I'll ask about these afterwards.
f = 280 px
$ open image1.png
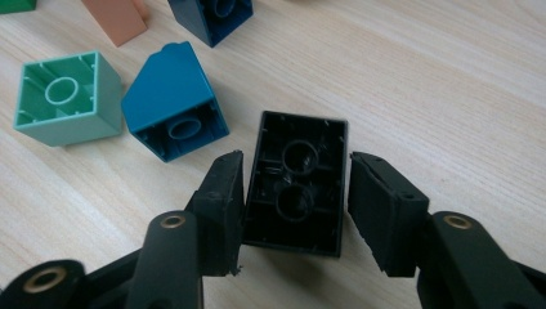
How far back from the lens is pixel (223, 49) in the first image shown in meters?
0.144
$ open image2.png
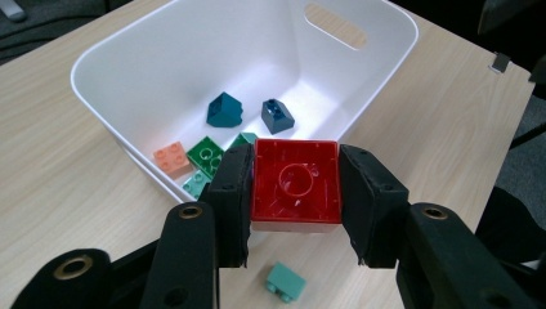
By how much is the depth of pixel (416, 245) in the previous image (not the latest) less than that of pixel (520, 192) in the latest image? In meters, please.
1.016
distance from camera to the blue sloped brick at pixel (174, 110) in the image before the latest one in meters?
0.096
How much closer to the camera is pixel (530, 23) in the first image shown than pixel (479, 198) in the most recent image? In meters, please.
0.194
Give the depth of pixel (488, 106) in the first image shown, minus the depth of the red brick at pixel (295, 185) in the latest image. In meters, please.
0.031
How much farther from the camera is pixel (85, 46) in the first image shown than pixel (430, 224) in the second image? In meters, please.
0.085
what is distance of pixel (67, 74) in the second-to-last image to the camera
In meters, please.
0.124
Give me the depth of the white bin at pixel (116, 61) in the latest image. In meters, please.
0.224
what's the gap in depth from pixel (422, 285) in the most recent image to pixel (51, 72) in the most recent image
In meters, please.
0.311
